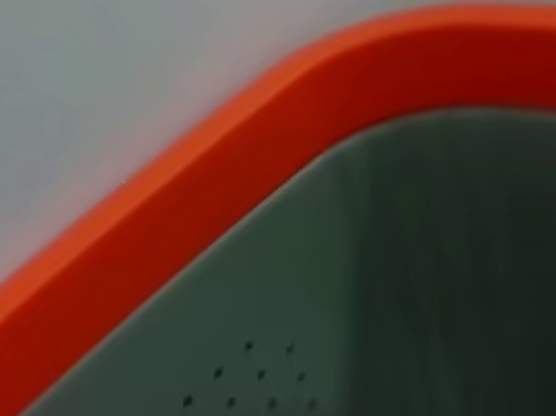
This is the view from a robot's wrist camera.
Q1. Am I right that the spot at (x=91, y=169) is closer to the camera than the spot at (x=503, y=367), or not?
A1. yep

Q2. What distance is the spot at (x=79, y=289) from the camera at? Give it in cm.
A2. 25.6 cm

Q3. How far away does the spot at (x=404, y=120) sit from the point where this was shot? Give it in cm.
A3. 29.0 cm

Q4. What's the camera depth reading for the spot at (x=394, y=291)? Give it in cm.
A4. 31.9 cm

